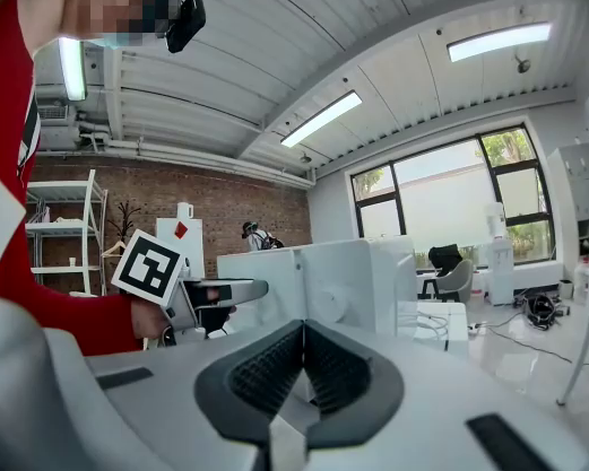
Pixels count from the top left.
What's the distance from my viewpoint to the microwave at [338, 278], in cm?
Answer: The microwave at [338, 278] sits about 18.5 centimetres away.
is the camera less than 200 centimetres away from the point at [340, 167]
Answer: No.
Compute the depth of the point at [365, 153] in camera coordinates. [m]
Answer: 2.897 metres from the camera.
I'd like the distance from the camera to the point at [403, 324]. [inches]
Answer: Estimated at 9.3 inches.
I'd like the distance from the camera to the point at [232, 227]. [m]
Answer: Around 2.846 metres.
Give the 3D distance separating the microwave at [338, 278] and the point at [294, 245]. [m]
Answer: ~3.486 metres
